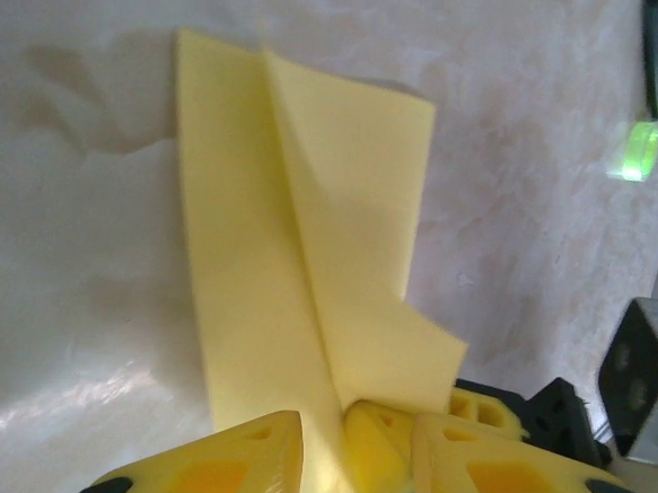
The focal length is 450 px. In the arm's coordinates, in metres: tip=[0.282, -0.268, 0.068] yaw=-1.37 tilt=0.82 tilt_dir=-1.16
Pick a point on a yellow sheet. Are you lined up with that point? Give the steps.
Yellow sheet: pixel (305, 160)
Going straight down, the gripper lands at: (222, 349)
Error right in the image ~ 0.031 m
Error up in the image ~ 0.053 m
Image right, in the arm's axes = (cos(yaw), sin(yaw)) = (cos(-1.37), sin(-1.37)) = (0.199, -0.980)
Image up, in the arm's axes = (-sin(yaw), cos(yaw)) = (0.980, 0.199)
Move = error right * image right + error up * image up = 0.031 * (0.199, -0.980) + 0.053 * (0.980, 0.199) = (0.058, -0.020) m
Goal = tip + move = (0.282, -0.268) + (0.058, -0.020) = (0.340, -0.288) m
Distance to move = sqrt(0.058**2 + (-0.020)**2) = 0.061 m
Lined up (within 0.02 m)? 0.061 >= 0.02, so no
